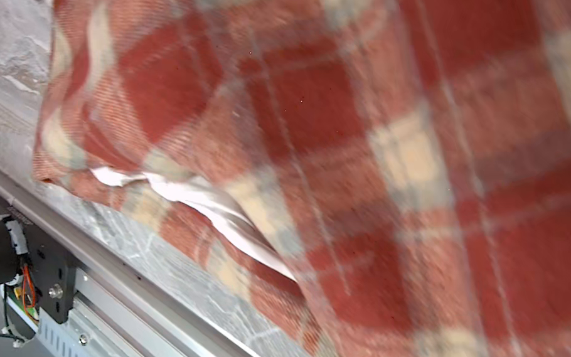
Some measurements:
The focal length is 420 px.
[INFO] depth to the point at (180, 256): 307 mm
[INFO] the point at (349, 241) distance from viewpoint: 195 mm
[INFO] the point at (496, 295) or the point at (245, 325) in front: the point at (496, 295)
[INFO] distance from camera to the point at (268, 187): 196 mm
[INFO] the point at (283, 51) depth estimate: 212 mm
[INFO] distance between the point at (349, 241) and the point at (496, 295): 60 mm
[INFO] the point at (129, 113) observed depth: 218 mm
